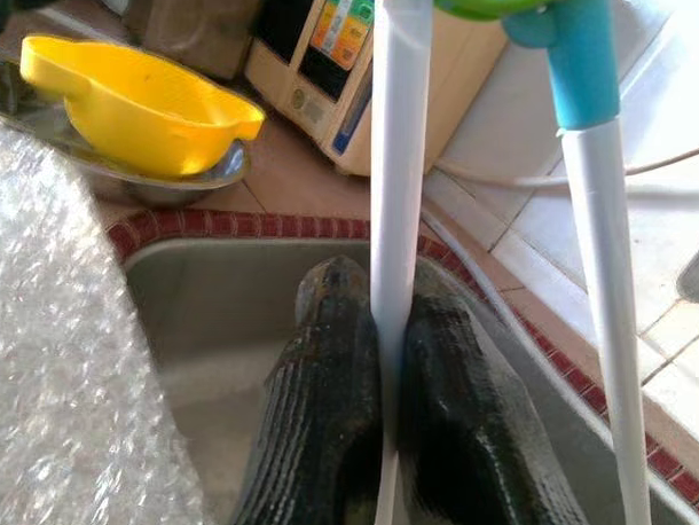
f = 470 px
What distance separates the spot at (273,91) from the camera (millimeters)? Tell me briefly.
The spot at (273,91) lies at roughly 500 millimeters from the camera.
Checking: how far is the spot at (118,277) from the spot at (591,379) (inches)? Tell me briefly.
Going straight from the spot at (118,277) to the spot at (591,379) covers 14.7 inches.
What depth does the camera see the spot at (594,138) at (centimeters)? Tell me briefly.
In this image, the depth of the spot at (594,138) is roughly 7.0 centimeters.
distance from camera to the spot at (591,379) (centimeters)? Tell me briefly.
Looking through the camera, the spot at (591,379) is about 38.8 centimeters away.
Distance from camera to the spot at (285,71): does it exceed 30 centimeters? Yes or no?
yes
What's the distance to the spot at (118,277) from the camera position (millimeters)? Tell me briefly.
Measured from the camera, the spot at (118,277) is 189 millimeters away.
